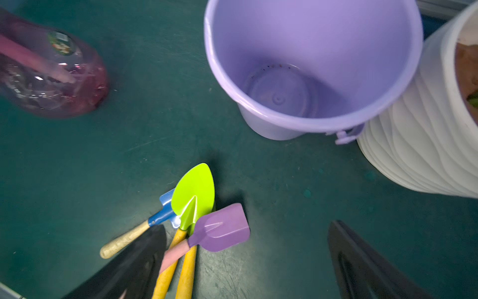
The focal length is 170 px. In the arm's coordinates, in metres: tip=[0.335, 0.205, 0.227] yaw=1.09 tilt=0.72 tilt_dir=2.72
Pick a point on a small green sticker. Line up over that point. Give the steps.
Small green sticker: at (61, 42)
Spot straight below the gripper: (247, 203)
Error right in the image ≈ -0.282 m
Error up in the image ≈ 0.220 m
Image right, in the arm's axes = (cos(yaw), sin(yaw)) = (cos(1.09), sin(1.09)) = (0.462, 0.887)
Image up, in the arm's axes = (-sin(yaw), cos(yaw)) = (-0.887, 0.462)
Move = error right × image right + error up × image up = -0.282 × (0.462, 0.887) + 0.220 × (-0.887, 0.462) = (-0.325, -0.148) m
Target = tip + move = (0.335, 0.205) + (-0.325, -0.148) = (0.010, 0.057) m
Length of the move = √((-0.325)² + (-0.148)²) = 0.357 m
Lined up before the move (within 0.02 m)? 0.357 ≥ 0.02, so no
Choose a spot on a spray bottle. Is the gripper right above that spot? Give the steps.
Spray bottle: at (51, 77)
Spot straight below the gripper: (247, 203)
Error right in the image ≈ -0.302 m
Error up in the image ≈ 0.174 m
Image right, in the arm's axes = (cos(yaw), sin(yaw)) = (cos(1.09), sin(1.09)) = (0.462, 0.887)
Image up, in the arm's axes = (-sin(yaw), cos(yaw)) = (-0.887, 0.462)
Move = error right × image right + error up × image up = -0.302 × (0.462, 0.887) + 0.174 × (-0.887, 0.462) = (-0.294, -0.187) m
Target = tip + move = (0.335, 0.205) + (-0.294, -0.187) = (0.041, 0.018) m
Length of the move = √((-0.294)² + (-0.187)²) = 0.348 m
Lined up (within 0.02 m)? 0.348 ≥ 0.02, so no
